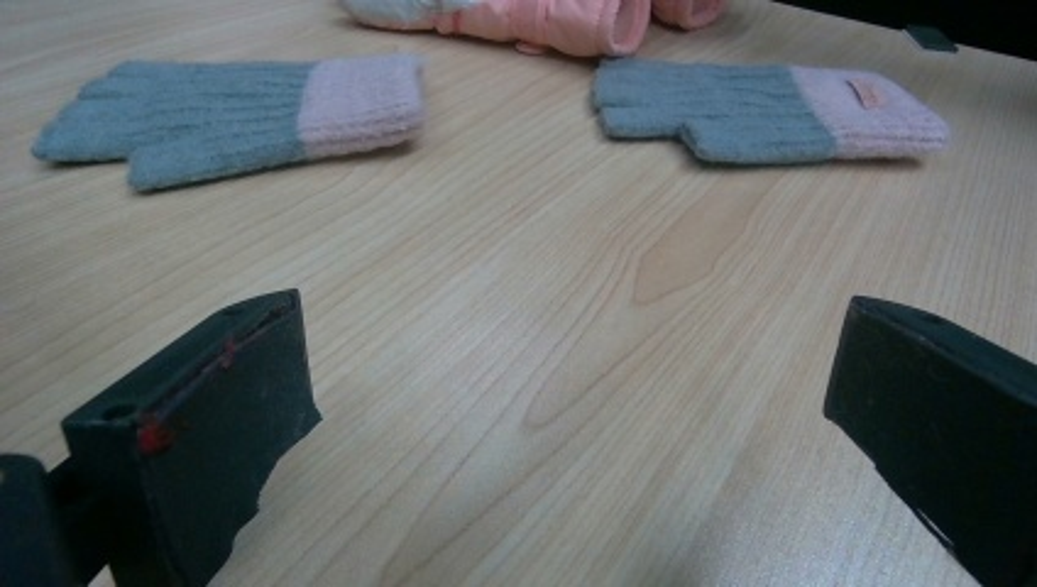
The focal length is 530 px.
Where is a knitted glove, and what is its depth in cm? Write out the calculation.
Pixel: (204, 121)
Opposite edges: (44, 128), (421, 118)
Span in the image = sqrt((421 - 44)^2 + (128 - 118)^2) = 377 px
Physical span ≈ 15.7 cm
Depth = focal length * physical span / span in the image = 530 * 15.7 / 377 = 22.1 cm
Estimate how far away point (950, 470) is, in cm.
6.7
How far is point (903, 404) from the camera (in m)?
0.07
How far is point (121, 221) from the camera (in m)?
0.19
